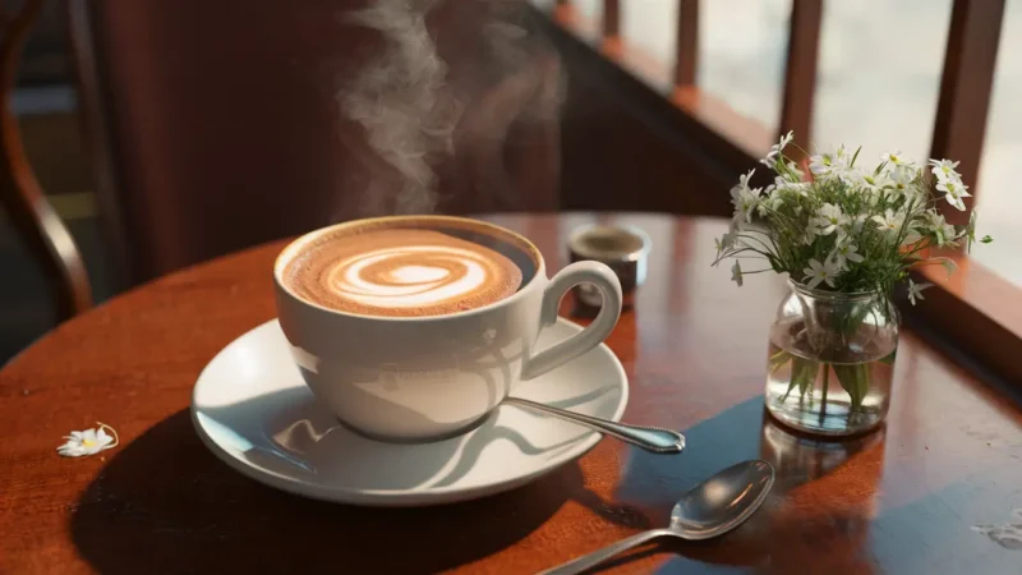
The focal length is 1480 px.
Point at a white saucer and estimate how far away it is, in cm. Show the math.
Pixel: (380, 472)
Opposite edges: (196, 426), (617, 418)
Size in the image = √((617 − 196)² + (426 − 418)²) = 421 px
True size ≈ 15.8 cm
Depth = focal length × true size ÷ size in the image = 1480 × 15.8 ÷ 421 = 55.5 cm
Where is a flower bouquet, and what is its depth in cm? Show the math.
Pixel: (839, 274)
Opposite edges: (811, 429), (860, 148)
Size in the image = √((860 − 811)² + (429 − 148)²) = 285 px
True size ≈ 10.9 cm
Depth = focal length × true size ÷ size in the image = 1480 × 10.9 ÷ 285 = 56.6 cm
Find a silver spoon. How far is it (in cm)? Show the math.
Pixel: (615, 428)
Opposite edges: (505, 399), (684, 447)
Size in the image = √((684 − 505)² + (447 − 399)²) = 185 px
True size ≈ 6.8 cm
Depth = focal length × true size ÷ size in the image = 1480 × 6.8 ÷ 185 = 54.4 cm
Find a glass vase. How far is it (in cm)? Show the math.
Pixel: (831, 360)
Opposite edges: (818, 433), (843, 294)
Size in the image = √((843 − 818)² + (433 − 294)²) = 141 px
True size ≈ 5.5 cm
Depth = focal length × true size ÷ size in the image = 1480 × 5.5 ÷ 141 = 57.7 cm
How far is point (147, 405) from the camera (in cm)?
60.0
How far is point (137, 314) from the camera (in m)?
0.690
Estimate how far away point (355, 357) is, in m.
0.532
